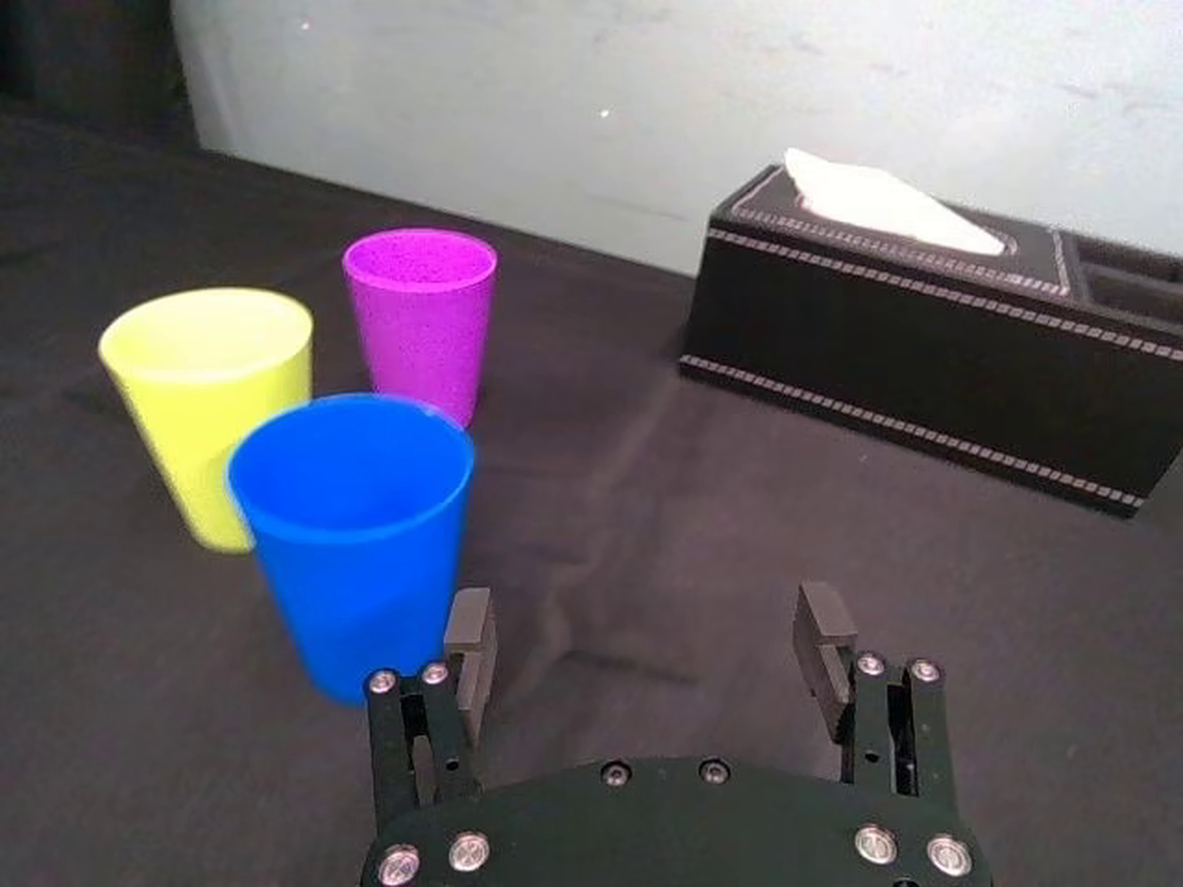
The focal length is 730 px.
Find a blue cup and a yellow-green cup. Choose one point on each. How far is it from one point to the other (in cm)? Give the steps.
Blue cup: at (352, 485), depth: about 23.5 cm
Yellow-green cup: at (161, 346), depth: about 25.5 cm
Offset in the image plane: about 8.9 cm
Depth offset = 25.5 - 23.5 = 2.0 cm
Total distance = sqrt(offset in the image plane^2 + depth offset^2) = sqrt(8.9^2 + 2.0^2) = 9.1 cm
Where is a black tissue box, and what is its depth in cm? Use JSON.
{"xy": [1024, 364], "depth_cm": 33.3}
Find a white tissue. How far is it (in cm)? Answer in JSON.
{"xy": [856, 194], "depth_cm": 37.7}
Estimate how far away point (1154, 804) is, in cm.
23.0
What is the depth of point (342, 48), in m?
0.863
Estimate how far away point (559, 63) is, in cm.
76.2
